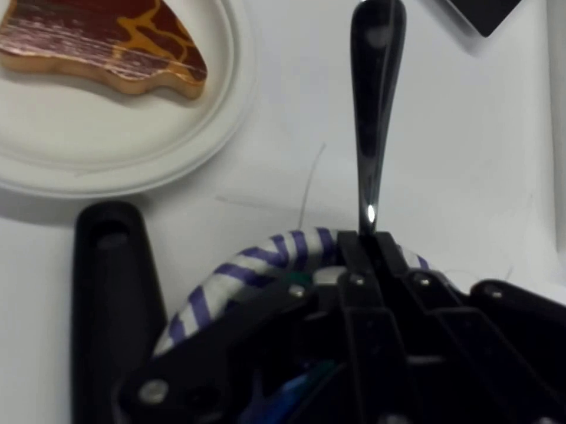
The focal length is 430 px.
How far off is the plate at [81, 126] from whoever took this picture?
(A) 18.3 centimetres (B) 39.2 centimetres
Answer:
(A) 18.3 centimetres
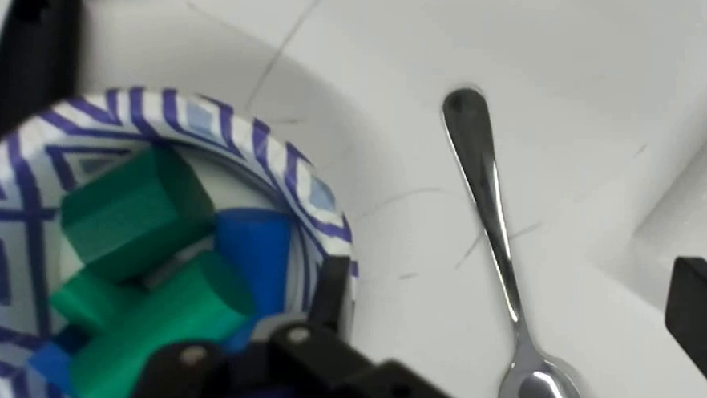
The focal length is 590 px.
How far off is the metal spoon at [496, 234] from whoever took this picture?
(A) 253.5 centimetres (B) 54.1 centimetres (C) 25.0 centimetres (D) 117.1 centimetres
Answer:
(C) 25.0 centimetres
